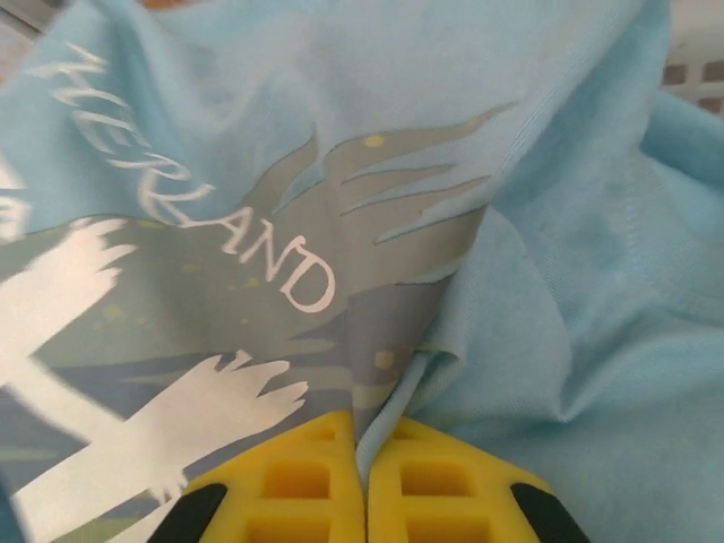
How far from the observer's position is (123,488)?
0.12 meters

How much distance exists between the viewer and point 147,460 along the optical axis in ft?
0.39

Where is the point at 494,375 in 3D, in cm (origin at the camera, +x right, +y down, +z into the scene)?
(2.9, 2.5, 10.1)

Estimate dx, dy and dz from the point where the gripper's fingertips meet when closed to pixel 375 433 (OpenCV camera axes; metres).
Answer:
(0.001, -0.006, -0.015)

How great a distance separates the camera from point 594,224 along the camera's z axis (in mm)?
116

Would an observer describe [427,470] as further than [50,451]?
No

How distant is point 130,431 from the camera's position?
12.1cm

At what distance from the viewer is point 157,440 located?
119 mm

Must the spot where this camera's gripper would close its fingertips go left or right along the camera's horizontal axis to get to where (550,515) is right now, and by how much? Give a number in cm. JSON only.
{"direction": "right", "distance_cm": 2.3}

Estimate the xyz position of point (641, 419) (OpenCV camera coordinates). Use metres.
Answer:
(0.064, 0.035, 0.102)

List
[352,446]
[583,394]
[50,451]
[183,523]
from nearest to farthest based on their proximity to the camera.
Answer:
[183,523] → [352,446] → [583,394] → [50,451]

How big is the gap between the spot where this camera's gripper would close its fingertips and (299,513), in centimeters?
3.7

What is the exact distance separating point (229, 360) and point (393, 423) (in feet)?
0.21

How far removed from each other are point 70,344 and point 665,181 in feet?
0.58

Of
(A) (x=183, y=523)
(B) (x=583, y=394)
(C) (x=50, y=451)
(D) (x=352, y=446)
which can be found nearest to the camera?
(A) (x=183, y=523)

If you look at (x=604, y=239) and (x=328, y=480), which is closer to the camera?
(x=328, y=480)

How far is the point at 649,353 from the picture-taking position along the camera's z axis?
103 millimetres

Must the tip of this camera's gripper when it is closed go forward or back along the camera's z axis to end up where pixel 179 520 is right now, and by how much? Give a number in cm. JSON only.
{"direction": "back", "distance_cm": 3.8}

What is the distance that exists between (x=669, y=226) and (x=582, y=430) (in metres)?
0.06

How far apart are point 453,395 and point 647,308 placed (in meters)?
0.06

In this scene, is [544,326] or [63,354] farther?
[63,354]

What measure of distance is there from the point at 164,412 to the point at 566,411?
0.341 feet

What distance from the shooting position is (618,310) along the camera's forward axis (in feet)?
0.36

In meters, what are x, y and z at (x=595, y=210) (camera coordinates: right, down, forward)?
(0.061, -0.015, 0.117)

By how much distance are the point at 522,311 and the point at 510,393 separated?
0.063 ft

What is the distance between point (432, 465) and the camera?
7.1 cm

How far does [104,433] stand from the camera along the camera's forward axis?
0.12 meters
